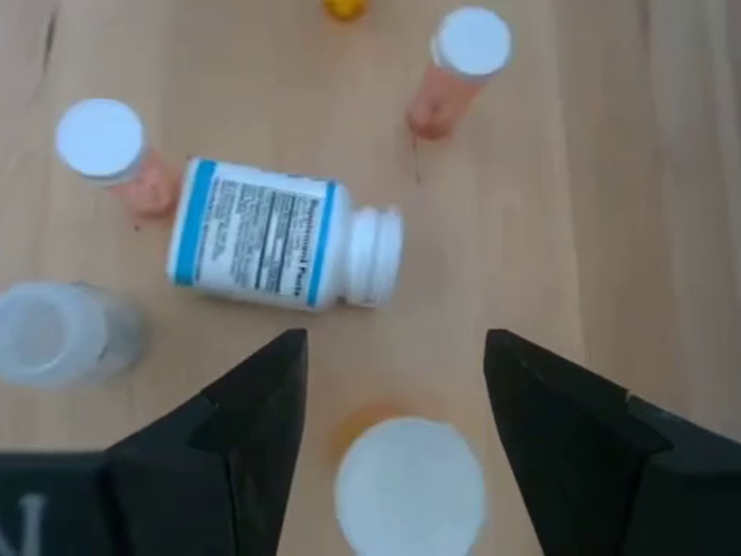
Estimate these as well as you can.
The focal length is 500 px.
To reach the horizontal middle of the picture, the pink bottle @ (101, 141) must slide right.
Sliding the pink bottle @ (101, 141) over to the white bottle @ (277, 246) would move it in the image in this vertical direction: down.
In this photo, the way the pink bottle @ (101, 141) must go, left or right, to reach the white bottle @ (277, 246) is right.
